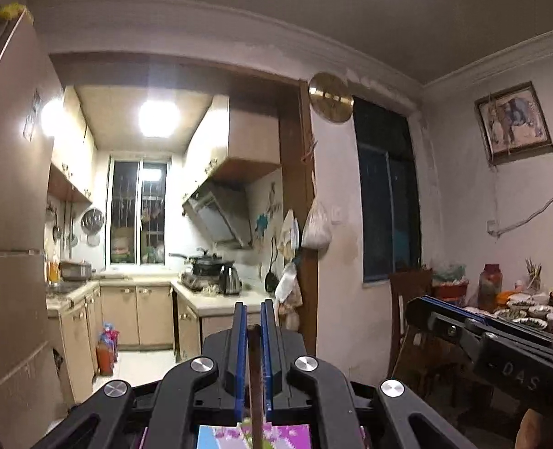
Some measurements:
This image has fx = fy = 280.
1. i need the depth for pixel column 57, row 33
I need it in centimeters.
92.3 cm
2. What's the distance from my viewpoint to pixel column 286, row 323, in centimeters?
147.8 cm
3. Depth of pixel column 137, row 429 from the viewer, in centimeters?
5.5 cm
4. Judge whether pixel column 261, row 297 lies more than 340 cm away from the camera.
No
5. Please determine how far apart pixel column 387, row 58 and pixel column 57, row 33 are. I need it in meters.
2.280 m
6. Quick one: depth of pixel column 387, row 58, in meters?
1.825 m
